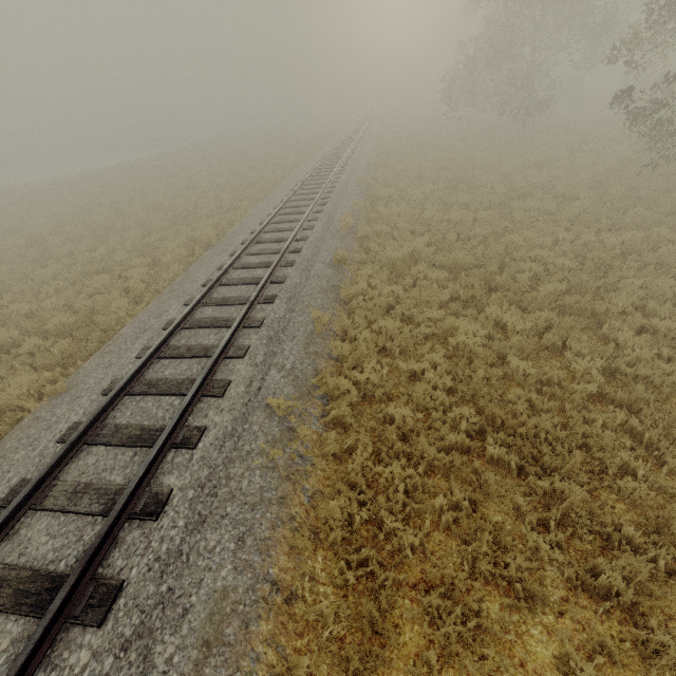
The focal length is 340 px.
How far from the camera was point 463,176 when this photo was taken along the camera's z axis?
57.3ft

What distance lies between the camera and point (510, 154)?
71.9 ft

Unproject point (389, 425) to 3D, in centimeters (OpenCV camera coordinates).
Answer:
(90, 153, 593)

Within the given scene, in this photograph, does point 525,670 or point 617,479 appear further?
point 617,479

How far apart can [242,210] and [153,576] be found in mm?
15672

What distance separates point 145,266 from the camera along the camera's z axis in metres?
12.8

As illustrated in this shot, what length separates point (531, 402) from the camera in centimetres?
603

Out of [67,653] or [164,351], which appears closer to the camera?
[67,653]

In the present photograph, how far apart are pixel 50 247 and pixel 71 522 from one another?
653 inches

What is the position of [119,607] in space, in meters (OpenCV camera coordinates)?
(-2.35, 2.91, 3.64)

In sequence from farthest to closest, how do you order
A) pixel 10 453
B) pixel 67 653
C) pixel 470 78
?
1. pixel 470 78
2. pixel 10 453
3. pixel 67 653

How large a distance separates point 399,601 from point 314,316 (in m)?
5.17

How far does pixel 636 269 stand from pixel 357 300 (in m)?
7.66

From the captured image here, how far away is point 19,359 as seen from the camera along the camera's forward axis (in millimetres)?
8531

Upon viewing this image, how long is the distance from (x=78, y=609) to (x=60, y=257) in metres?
15.5

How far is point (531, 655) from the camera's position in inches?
139

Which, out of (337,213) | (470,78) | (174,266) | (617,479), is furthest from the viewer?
(470,78)

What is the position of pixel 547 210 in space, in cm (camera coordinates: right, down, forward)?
(786, -477, 1267)

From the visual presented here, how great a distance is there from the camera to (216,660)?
11.0 feet

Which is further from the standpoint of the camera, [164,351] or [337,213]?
[337,213]

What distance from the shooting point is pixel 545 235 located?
36.3 feet

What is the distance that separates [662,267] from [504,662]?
9.75m

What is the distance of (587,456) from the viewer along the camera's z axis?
16.0ft
